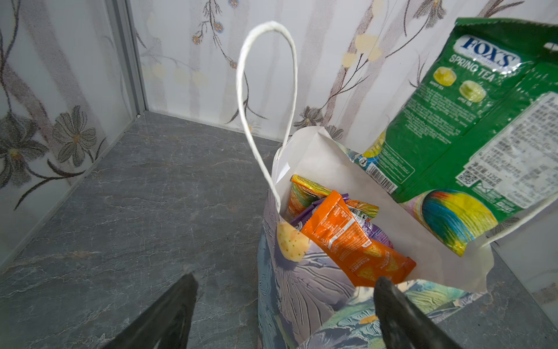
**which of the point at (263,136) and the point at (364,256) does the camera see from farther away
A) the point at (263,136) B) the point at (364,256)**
A)

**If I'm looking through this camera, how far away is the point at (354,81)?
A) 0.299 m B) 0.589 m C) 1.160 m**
B)

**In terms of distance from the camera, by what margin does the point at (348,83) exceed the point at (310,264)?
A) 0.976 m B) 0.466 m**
B)

